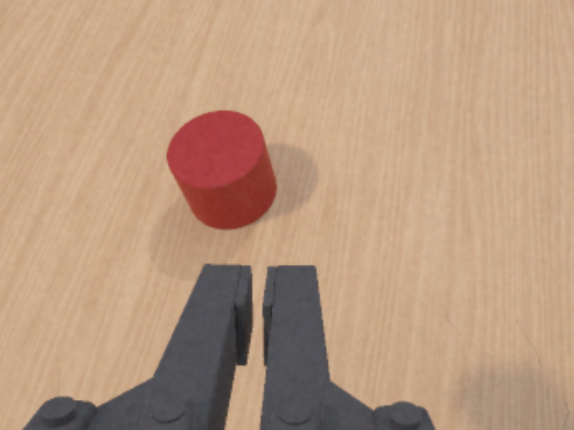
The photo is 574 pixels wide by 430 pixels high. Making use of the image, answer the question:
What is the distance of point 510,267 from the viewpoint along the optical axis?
0.770 ft

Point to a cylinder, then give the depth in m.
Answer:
[223, 168], 0.241 m

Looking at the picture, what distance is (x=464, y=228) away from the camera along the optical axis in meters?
0.247

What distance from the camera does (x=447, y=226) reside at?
24.9 centimetres

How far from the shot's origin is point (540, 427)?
202 mm

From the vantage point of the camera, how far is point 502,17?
1.020 feet

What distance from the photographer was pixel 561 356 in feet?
0.699

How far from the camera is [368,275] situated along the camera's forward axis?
0.795 feet

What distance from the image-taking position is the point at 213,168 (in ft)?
0.793
